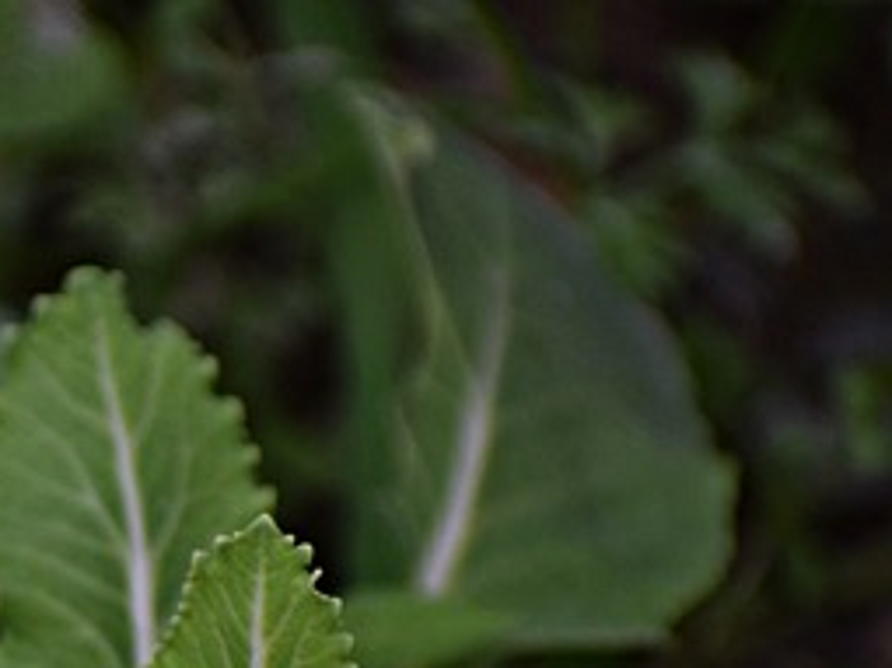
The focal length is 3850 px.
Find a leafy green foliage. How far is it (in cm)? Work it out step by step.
Location: (508, 410)
Endpoints: (376, 96), (613, 641)
Span in pixels = √((613 - 376)² + (641 - 96)²) = 594 px
Physical span ≈ 10.2 cm
Distance from the camera = focal length · physical span / span in pixels = 3850 · 10.2 / 594 = 66.1 cm
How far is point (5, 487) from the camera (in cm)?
57.1
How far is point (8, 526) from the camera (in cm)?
57.1
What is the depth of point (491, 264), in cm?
66.6
